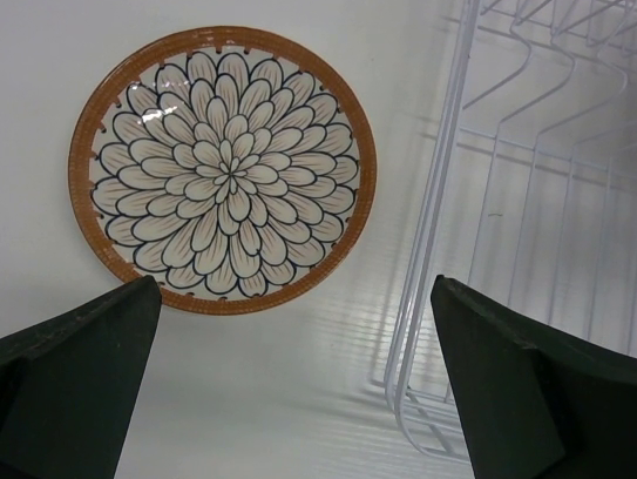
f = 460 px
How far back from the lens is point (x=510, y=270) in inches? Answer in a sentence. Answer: I'd estimate 13.7 in.
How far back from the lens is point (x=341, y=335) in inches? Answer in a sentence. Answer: I'd estimate 12.9 in.
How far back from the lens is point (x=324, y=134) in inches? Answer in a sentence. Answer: I'd estimate 13.3 in.
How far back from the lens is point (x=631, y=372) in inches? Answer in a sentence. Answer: I'd estimate 2.8 in.
